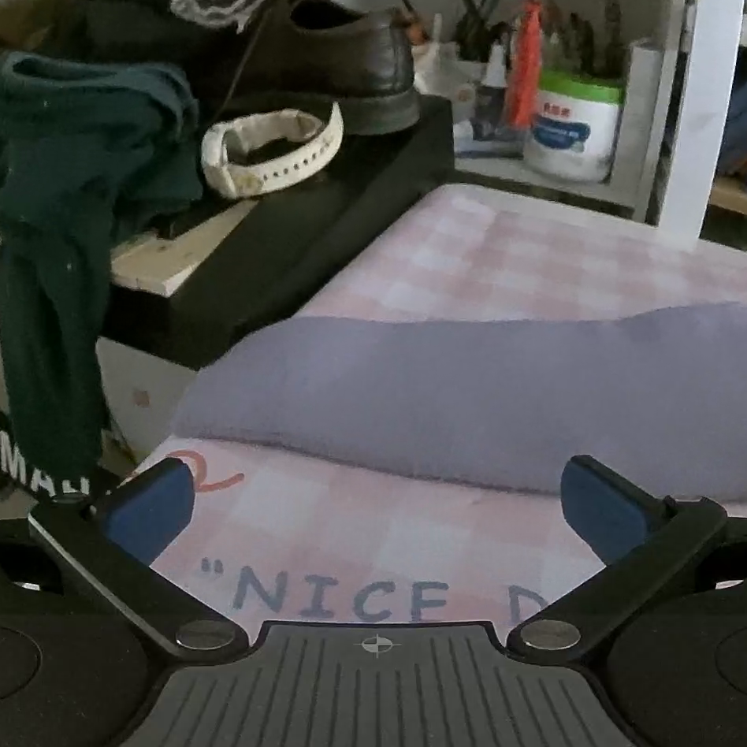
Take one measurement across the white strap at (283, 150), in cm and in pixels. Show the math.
Actual size ≈ 9.2 cm
Endpoints: (202, 164), (341, 141)
Apparent size = sqrt((341 - 202)^2 + (164 - 141)^2) = 141 px
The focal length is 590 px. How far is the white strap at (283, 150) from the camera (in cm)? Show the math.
Distance from the camera = focal length * actual size / apparent size = 590 * 9.2 / 141 = 38.5 cm
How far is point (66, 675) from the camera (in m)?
0.048
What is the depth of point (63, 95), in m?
0.317
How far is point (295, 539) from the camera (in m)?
0.181
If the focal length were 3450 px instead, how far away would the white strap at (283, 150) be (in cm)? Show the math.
Distance from the camera = focal length * actual size / apparent size = 3450 * 9.2 / 141 = 225.1 cm
